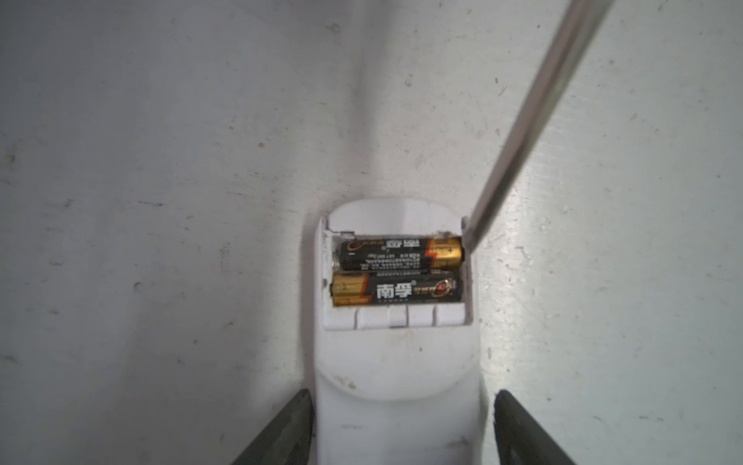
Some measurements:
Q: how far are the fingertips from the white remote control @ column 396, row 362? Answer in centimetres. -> 2.4
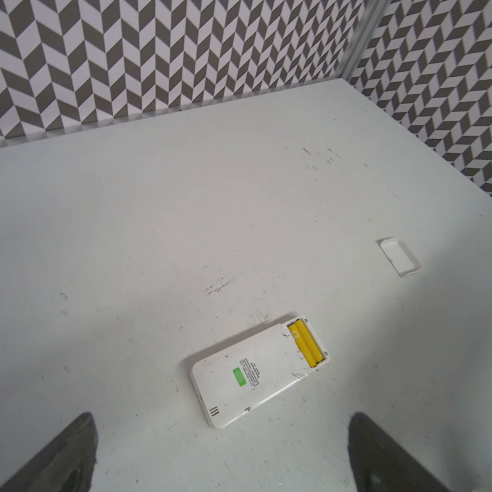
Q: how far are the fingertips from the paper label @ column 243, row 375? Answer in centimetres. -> 16.3
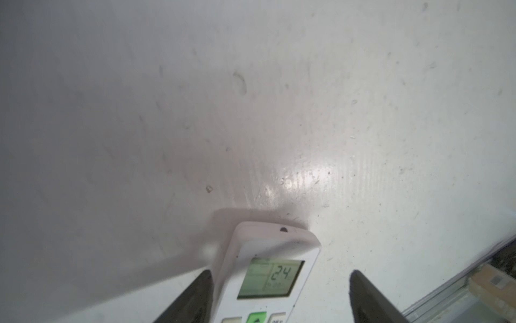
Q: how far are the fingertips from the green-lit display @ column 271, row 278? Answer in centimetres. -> 1.0
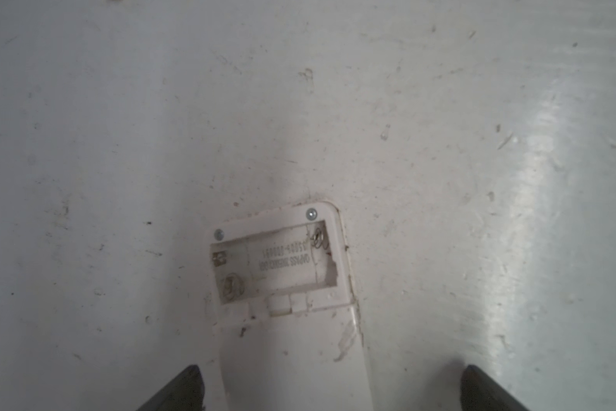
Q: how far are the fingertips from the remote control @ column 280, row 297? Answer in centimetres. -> 3.2
